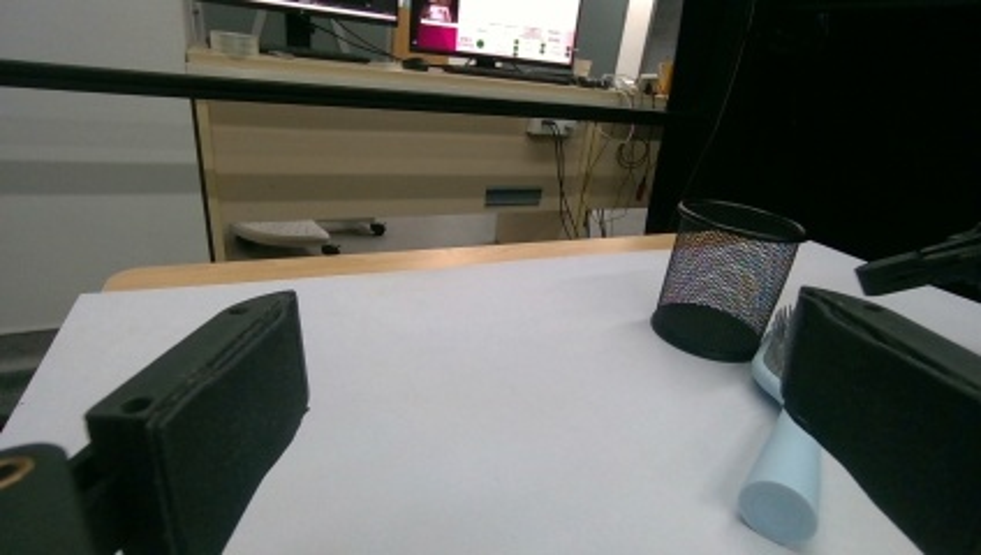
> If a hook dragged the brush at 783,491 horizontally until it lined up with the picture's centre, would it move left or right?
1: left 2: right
1: left
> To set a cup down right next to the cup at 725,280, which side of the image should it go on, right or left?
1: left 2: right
2: right
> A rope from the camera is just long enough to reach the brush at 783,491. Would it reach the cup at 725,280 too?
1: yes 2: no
2: no
